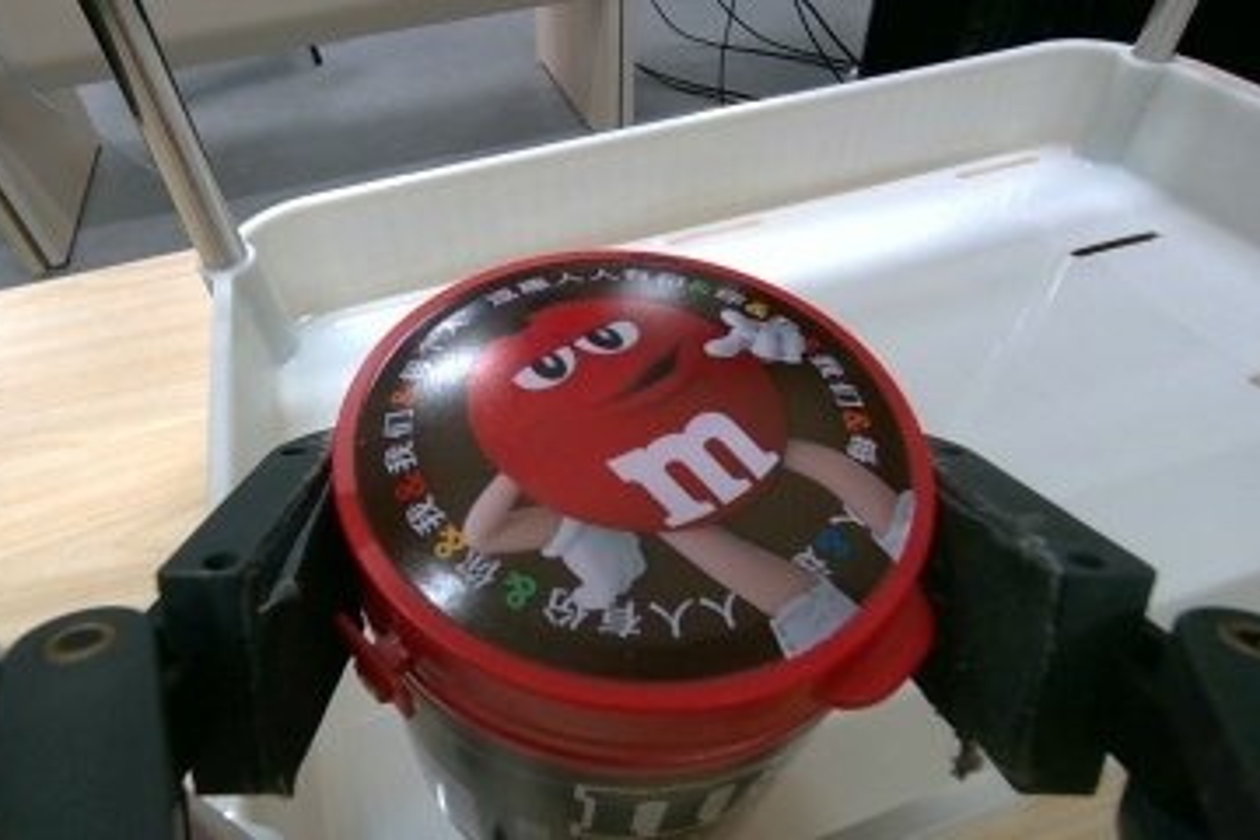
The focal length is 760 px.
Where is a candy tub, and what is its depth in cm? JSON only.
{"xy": [631, 509], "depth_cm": 7.6}
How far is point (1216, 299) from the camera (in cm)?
22.6
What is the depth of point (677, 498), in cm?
7.7
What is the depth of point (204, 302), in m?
0.31
